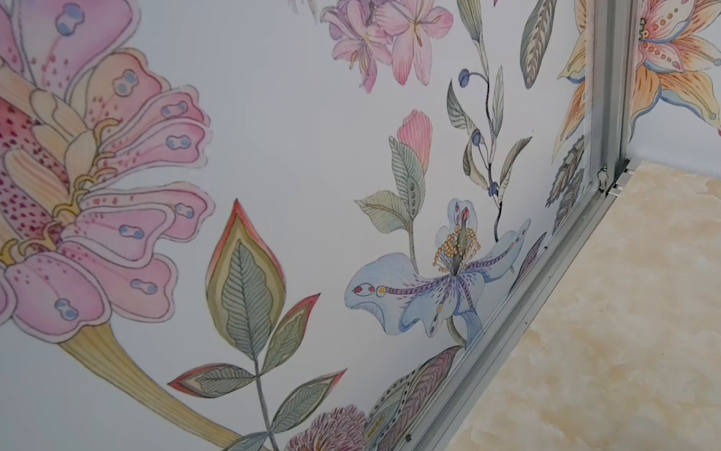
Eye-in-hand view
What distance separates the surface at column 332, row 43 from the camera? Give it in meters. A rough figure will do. 0.26 meters
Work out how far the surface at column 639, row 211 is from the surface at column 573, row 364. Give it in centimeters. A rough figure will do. 19 centimeters
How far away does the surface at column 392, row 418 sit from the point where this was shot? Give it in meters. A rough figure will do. 0.39 meters
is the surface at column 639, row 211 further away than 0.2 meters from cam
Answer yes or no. yes
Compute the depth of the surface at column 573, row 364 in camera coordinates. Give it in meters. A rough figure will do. 0.34 meters
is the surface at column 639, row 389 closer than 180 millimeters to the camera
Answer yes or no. no
